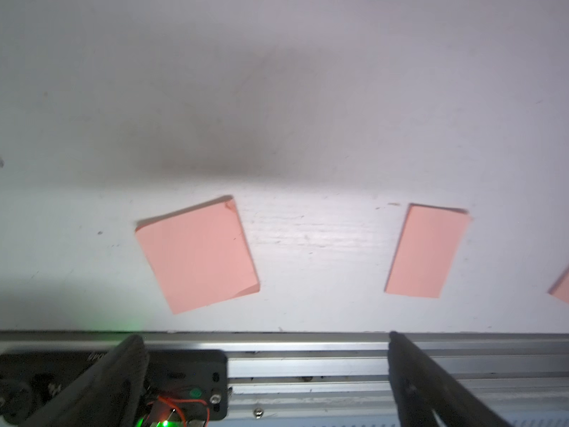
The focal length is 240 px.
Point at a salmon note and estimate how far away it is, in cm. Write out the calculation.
Position in the image: (435, 227)
Edge pixels: (415, 296), (441, 208)
Span in pixels = √((441 - 415)² + (296 - 208)²) = 92 px
Physical span ≈ 7.7 cm
Depth = focal length × physical span / span in pixels = 240 × 7.7 / 92 = 20.1 cm
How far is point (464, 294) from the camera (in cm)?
22.0
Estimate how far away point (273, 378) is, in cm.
23.4
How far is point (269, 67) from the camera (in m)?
0.160
